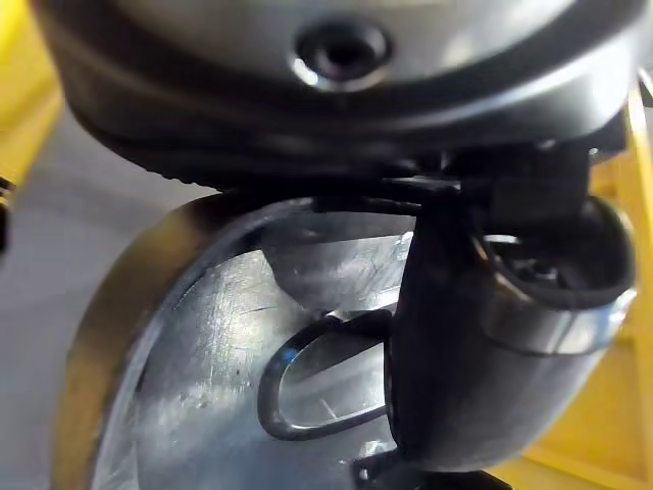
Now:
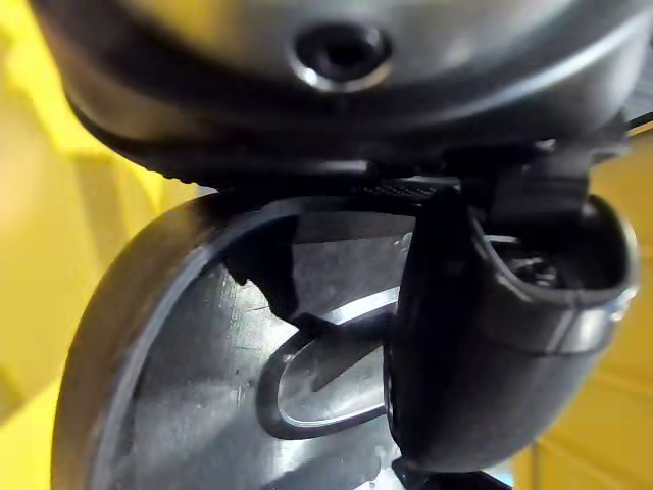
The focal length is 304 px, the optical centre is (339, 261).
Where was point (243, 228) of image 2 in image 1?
on the gripper
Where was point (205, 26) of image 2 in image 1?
moved
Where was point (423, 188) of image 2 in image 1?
on the gripper
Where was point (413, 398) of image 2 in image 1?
on the gripper
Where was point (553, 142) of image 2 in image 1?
on the gripper
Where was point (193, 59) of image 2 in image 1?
on the gripper
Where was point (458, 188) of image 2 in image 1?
on the gripper
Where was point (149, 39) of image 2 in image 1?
on the gripper
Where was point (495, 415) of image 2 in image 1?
on the gripper
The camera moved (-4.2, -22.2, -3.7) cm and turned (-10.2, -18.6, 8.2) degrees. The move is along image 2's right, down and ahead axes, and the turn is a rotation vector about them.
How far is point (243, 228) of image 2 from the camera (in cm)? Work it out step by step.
In image 1: it moves with the camera, so can't triangulate
Estimated depth: about 7.8 cm
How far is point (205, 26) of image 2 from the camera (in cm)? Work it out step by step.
In image 1: it moved, so can't triangulate
Estimated depth: about 4.4 cm
